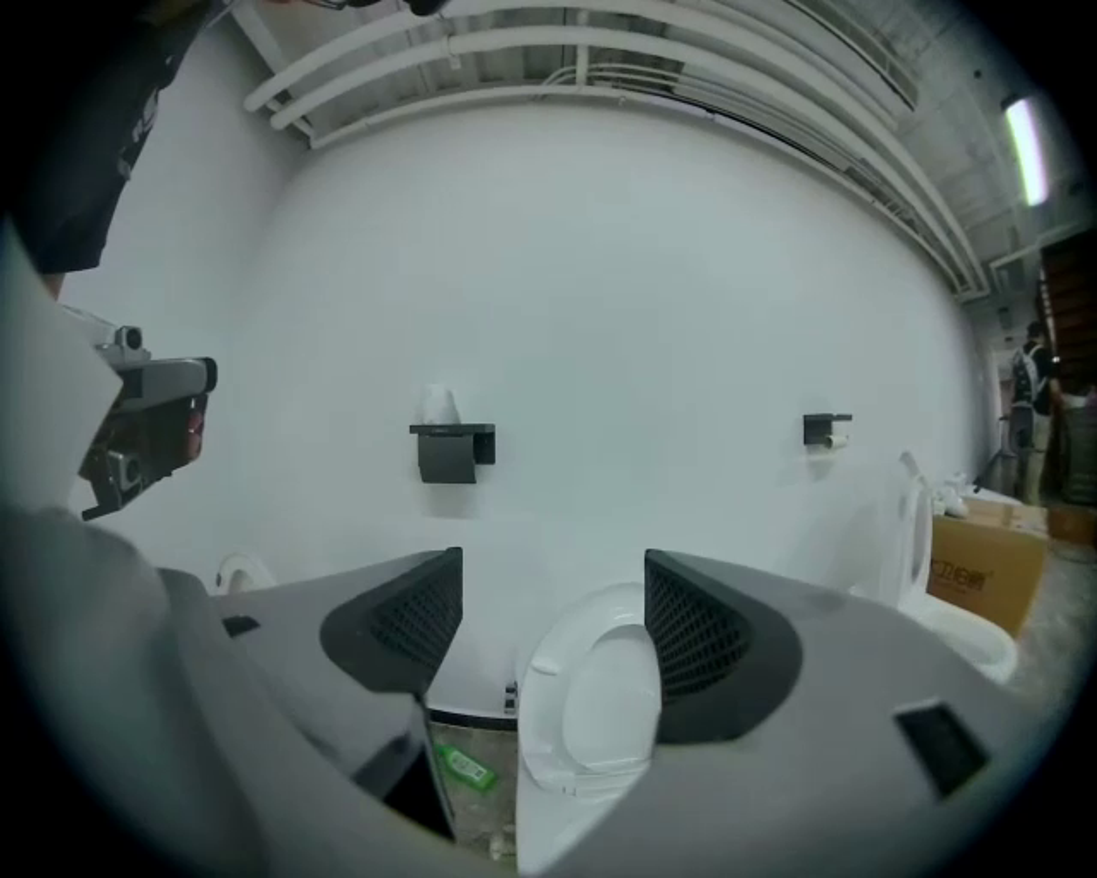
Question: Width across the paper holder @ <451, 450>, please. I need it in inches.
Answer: 7.1 in

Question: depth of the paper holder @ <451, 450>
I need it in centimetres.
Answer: 54.4 cm

